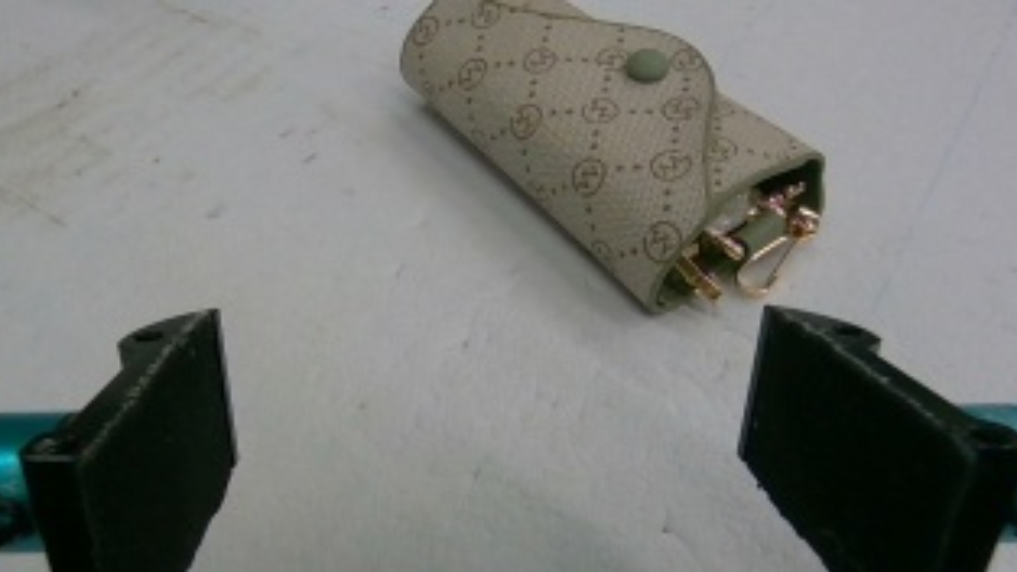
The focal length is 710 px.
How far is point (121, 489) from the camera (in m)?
0.077
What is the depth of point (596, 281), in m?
0.172
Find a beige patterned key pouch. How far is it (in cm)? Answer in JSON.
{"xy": [667, 177], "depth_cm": 15.0}
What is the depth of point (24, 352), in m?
0.161
